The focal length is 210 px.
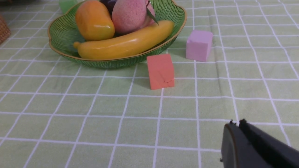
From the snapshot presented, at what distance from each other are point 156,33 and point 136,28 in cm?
3.7

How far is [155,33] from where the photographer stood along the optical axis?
36.6 centimetres

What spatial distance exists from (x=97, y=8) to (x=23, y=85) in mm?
179

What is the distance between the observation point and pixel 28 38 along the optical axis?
451mm

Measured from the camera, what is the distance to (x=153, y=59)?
1.000ft

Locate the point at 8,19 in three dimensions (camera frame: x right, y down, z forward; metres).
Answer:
(-0.368, -0.174, 0.535)

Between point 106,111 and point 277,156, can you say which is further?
point 106,111

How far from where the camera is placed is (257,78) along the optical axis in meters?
0.31

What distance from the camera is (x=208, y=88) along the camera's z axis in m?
0.30

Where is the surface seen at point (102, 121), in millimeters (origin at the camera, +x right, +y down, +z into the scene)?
(-67, 44, 276)

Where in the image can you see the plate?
(65, 35)

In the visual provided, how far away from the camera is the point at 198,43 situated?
331 millimetres

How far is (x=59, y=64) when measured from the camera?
0.38 m

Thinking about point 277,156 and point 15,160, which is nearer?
point 277,156

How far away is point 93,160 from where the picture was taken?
239 mm

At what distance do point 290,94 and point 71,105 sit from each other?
0.30 metres

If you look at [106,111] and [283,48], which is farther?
[283,48]

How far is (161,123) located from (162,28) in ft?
0.61
